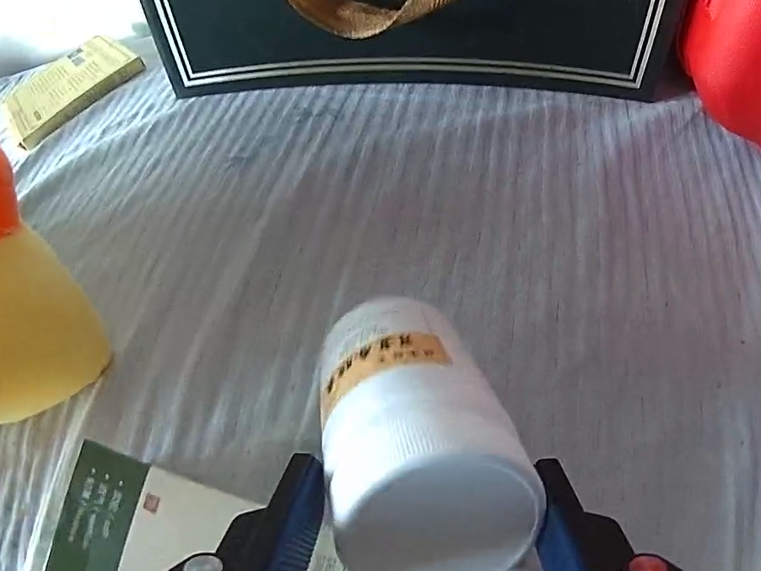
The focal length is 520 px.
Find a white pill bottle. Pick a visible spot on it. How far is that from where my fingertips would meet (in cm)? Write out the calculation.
Where the fingertips would meet: pixel (424, 480), depth: about 12.9 cm
White pill bottle: pixel (437, 498), depth: about 9.1 cm
Forward = object depth - fingertip depth = 9.1 - 12.9 = -3.8 cm
Right of the fingertips: about 0.2 cm
Down from the fingertips: about -0.7 cm
Total distance = sqrt(forward^2 + right^2 + down^2) = sqrt((-3.8)^2 + 0.2^2 + (-0.7)^2) = 3.9 cm
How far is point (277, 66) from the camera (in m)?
0.240
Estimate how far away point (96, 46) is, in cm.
29.2
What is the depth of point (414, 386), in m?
0.105
